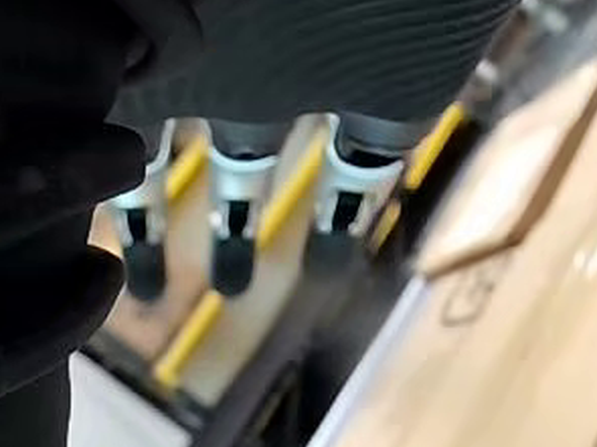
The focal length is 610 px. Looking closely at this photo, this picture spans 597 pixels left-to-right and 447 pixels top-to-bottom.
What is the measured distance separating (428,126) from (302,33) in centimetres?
3.7

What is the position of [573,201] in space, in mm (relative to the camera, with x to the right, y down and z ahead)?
(174, -9, 467)

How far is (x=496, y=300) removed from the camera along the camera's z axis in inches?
18.06

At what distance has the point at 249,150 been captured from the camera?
14.4 cm

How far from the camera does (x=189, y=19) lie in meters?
0.072

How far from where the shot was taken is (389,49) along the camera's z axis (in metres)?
0.096

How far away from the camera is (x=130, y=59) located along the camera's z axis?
0.227 feet

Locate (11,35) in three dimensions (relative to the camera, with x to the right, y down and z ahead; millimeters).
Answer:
(-24, -16, 52)

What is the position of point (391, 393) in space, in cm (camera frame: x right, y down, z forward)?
(7.5, 13.6, 50.6)

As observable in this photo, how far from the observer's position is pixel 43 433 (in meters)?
0.060

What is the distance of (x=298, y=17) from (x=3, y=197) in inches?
1.99

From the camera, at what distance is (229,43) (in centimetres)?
8.9

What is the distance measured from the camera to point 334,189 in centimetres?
14.5

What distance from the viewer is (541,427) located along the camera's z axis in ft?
0.981
